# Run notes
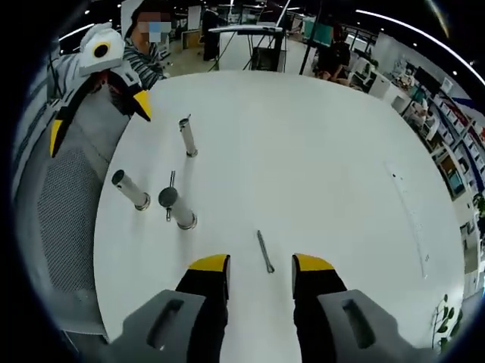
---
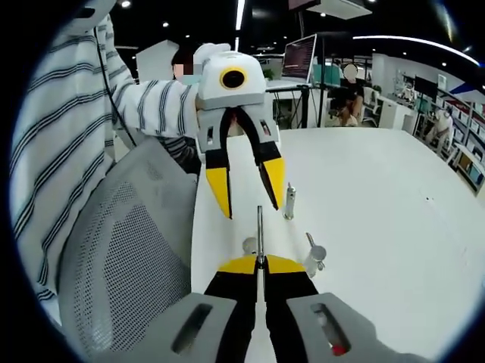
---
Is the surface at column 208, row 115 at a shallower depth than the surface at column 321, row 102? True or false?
true
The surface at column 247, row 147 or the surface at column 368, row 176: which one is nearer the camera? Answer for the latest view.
surface at column 368, row 176
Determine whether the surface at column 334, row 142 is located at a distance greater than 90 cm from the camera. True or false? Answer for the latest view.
false
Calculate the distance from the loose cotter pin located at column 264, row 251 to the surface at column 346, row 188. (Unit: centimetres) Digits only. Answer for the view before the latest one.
16.4
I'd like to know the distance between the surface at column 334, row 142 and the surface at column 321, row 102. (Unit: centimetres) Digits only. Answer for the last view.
151.2
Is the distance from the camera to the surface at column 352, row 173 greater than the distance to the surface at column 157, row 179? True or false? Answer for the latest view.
true
